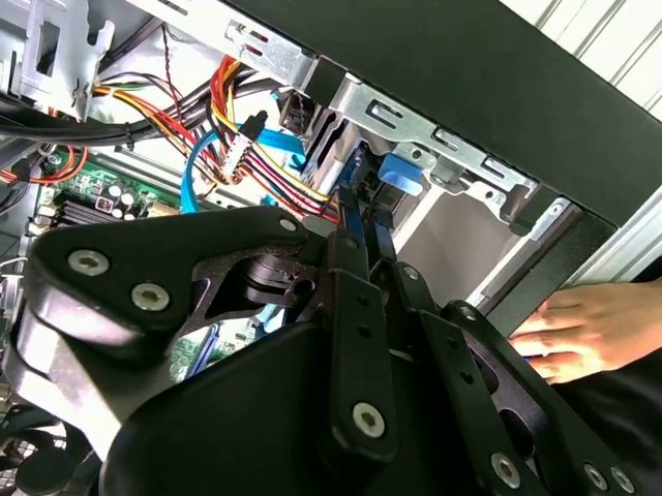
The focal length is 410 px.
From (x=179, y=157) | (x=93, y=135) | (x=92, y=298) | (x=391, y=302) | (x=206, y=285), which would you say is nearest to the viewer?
(x=92, y=298)

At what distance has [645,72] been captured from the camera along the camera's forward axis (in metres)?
0.30

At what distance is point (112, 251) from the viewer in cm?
7.3

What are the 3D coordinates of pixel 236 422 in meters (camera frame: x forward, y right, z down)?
(0.062, -0.014, 0.027)

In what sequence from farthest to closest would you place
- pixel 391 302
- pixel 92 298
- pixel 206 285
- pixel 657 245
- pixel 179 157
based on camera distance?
pixel 657 245, pixel 179 157, pixel 391 302, pixel 206 285, pixel 92 298

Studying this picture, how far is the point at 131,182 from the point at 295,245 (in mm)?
236

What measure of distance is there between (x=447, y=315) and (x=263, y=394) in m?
0.07

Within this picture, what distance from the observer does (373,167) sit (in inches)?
6.21

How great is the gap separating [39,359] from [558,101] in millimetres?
151

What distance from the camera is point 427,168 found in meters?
0.15

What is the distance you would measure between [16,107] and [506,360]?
0.22 m

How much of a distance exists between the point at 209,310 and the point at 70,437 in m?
0.34

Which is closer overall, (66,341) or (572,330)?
(66,341)

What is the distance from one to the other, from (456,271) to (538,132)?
0.308 ft

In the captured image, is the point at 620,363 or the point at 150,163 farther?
the point at 620,363

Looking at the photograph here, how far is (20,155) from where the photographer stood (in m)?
0.23

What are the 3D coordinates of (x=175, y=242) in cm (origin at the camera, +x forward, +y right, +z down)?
(8.3, -3.1, -0.1)

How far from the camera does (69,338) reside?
0.217 feet

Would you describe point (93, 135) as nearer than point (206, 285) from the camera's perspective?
No

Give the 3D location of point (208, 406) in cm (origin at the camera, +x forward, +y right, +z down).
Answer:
(6.2, -1.9, 2.5)

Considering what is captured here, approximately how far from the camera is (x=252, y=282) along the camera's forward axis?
10.8 centimetres

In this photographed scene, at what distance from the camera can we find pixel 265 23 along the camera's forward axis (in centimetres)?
11.2

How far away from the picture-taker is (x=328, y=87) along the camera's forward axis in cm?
12.6
